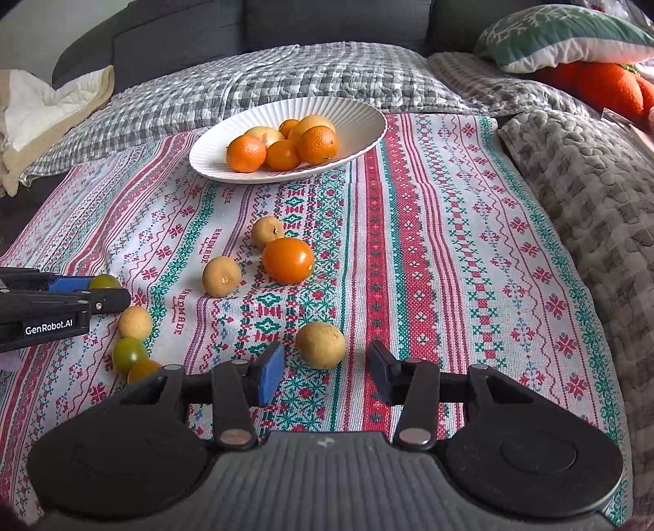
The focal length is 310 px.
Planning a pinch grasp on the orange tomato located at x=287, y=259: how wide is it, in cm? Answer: 3.6 centimetres
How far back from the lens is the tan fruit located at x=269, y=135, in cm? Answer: 28.4 centimetres
